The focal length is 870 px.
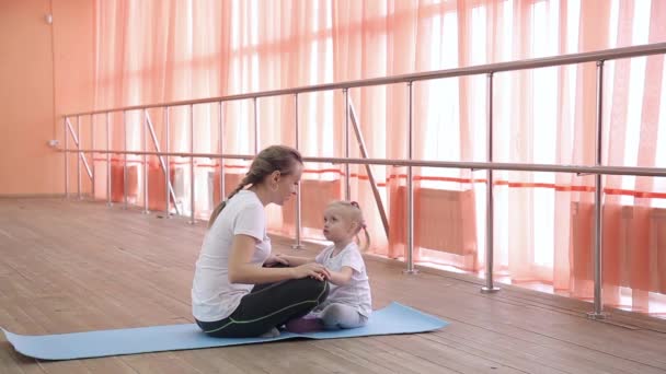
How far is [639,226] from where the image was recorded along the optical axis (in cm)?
295

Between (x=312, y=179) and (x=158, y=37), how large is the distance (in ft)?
10.7

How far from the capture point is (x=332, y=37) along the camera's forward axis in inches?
201

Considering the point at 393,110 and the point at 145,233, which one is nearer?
the point at 393,110

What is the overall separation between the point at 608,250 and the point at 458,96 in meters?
1.24

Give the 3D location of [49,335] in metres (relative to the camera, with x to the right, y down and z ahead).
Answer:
(-0.83, 0.44, 2.54)

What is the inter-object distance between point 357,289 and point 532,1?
1666mm

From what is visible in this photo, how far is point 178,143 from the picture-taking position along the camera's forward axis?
7.26 metres

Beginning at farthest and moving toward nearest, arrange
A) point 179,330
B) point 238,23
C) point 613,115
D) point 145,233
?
point 238,23 > point 145,233 > point 613,115 > point 179,330

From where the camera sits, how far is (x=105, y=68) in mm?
9336

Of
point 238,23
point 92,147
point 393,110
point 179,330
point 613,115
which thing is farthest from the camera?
point 92,147

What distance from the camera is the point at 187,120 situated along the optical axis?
23.4ft

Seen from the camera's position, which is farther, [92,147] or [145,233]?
[92,147]

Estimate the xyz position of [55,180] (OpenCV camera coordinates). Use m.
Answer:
(-3.08, -0.07, 9.62)

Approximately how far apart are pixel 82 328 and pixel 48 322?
17 centimetres

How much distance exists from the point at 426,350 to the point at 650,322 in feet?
2.51

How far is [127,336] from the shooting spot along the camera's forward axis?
8.23 feet

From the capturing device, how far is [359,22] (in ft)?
15.8

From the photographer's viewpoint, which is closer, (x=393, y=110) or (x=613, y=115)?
(x=613, y=115)

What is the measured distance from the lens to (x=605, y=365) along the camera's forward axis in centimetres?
214

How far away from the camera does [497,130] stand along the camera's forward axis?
3.80m

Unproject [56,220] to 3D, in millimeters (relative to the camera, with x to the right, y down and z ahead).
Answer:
(-2038, 246, 6387)

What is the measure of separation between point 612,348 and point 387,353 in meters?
0.61
